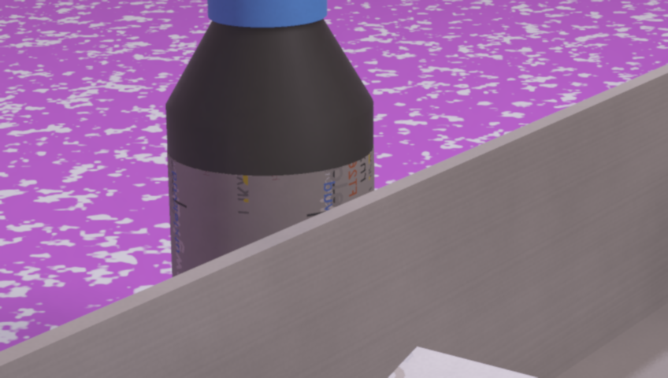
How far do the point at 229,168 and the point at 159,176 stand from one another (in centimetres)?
24.5

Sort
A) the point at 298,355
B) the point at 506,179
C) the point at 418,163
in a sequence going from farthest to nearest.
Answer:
the point at 418,163 > the point at 506,179 > the point at 298,355

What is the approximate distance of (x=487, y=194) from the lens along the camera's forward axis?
42.8 cm

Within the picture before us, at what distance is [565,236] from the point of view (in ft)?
1.528

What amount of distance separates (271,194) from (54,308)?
0.134 metres

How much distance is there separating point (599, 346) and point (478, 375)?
5.89 inches

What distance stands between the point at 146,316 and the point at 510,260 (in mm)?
138

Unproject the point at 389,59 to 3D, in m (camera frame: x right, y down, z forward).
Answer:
(0.027, -0.063, 0.853)

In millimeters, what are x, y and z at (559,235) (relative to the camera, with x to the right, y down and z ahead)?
(59, 12, 463)

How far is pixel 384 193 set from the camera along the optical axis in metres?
0.394

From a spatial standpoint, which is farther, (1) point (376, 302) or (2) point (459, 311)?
(2) point (459, 311)

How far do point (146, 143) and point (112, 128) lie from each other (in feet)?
0.095

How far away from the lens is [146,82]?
81.4 cm

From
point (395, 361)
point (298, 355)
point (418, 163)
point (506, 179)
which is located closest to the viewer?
point (298, 355)

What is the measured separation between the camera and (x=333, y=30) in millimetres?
919

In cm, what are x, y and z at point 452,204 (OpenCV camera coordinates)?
(2.8, 0.4, 41.6)

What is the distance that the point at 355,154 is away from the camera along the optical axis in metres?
0.438

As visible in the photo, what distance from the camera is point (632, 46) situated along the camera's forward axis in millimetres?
875

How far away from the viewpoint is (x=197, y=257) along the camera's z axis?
441mm

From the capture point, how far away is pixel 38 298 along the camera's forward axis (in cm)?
54.6

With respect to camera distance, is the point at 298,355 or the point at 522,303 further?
the point at 522,303

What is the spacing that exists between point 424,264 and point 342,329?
3.3 centimetres
